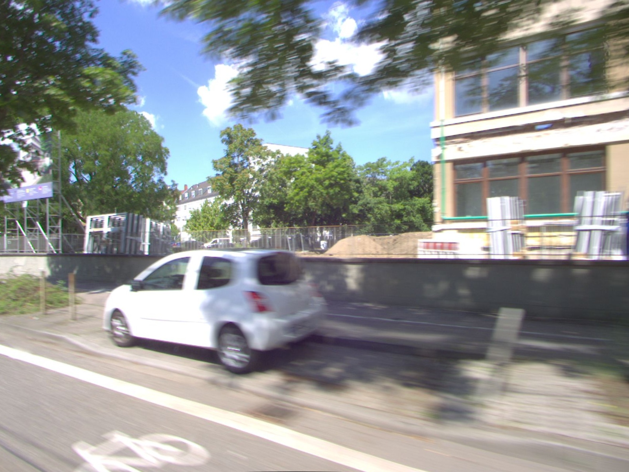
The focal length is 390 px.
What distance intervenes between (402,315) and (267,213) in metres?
42.1

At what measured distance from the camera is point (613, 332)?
20.0ft

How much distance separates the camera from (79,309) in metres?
8.36

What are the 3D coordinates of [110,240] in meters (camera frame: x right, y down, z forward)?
(-8.51, 0.19, 15.58)

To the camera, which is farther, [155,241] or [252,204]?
[252,204]

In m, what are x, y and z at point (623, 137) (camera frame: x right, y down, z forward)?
(10.58, -3.26, 13.97)

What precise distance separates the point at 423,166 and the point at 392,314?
66867 millimetres

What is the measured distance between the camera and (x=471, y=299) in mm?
7728

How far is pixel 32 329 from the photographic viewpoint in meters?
6.60

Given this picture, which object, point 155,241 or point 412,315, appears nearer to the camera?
point 412,315

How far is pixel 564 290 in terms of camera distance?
701cm

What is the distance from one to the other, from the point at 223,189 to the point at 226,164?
14.2 feet

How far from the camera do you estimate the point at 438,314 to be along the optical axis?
7.54 metres

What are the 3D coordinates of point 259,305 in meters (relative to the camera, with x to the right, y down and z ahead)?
(-0.66, 0.80, 4.54)

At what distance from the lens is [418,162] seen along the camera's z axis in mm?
72688

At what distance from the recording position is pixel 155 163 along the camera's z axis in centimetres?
3617

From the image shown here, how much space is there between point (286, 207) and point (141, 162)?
15.1 meters

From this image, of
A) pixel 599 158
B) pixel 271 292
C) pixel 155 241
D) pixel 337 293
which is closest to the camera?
pixel 271 292

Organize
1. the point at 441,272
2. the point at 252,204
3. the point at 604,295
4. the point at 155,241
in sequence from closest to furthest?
the point at 604,295 < the point at 441,272 < the point at 155,241 < the point at 252,204

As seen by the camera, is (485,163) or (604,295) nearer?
(604,295)

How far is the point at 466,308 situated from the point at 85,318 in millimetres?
7524

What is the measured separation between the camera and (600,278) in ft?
22.2

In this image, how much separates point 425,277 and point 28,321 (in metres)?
7.95
